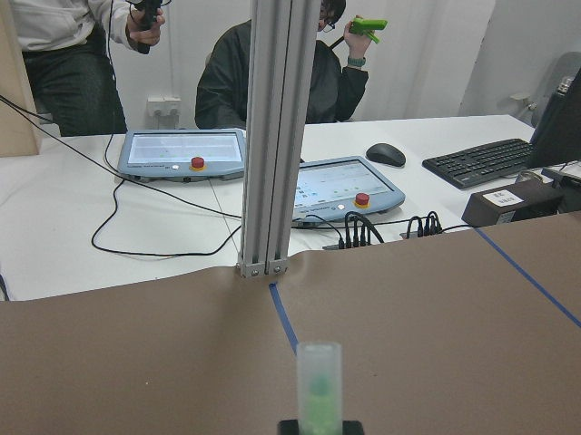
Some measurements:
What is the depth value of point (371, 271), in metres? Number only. 0.627
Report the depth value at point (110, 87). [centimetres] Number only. 126.9
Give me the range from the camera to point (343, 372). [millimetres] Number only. 483
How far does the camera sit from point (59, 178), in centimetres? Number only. 93.2
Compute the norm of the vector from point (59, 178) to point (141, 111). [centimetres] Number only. 149.1
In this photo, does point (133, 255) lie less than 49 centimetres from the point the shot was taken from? nope
